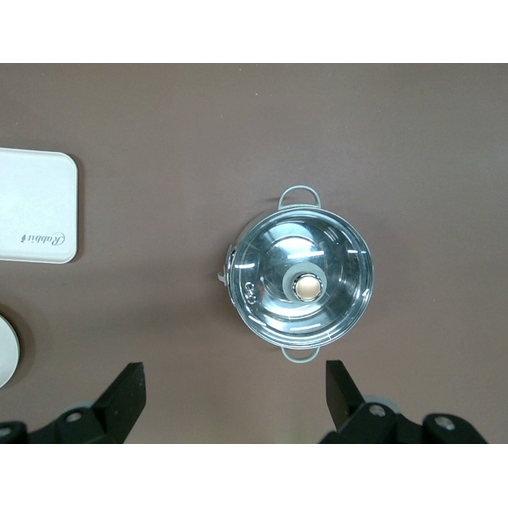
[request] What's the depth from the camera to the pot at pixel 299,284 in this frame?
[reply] 46.1 centimetres
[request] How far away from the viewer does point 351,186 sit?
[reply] 62.2 centimetres
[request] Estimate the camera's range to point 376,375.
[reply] 67.4 centimetres
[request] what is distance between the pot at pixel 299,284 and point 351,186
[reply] 27.6 centimetres
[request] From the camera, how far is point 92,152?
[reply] 60.1 centimetres
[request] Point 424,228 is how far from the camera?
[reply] 63.7 centimetres
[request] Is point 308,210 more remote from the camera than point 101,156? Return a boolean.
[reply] false
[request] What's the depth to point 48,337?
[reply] 64.5 centimetres
